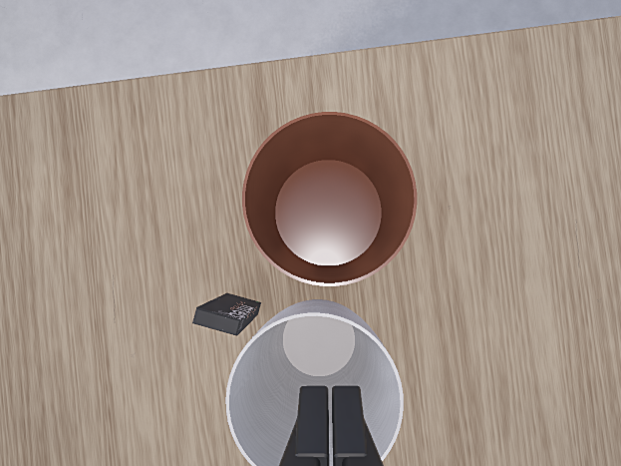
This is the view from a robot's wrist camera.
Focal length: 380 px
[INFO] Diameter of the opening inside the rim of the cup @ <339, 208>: 0.08 m
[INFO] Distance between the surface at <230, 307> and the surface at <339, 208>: 0.09 m
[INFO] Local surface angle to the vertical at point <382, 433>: 1 deg
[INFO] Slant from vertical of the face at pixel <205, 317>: 89 deg
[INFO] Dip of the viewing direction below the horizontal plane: 87 deg
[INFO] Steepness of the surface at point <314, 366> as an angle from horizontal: 0 deg
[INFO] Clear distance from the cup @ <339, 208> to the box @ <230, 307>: 0.03 m
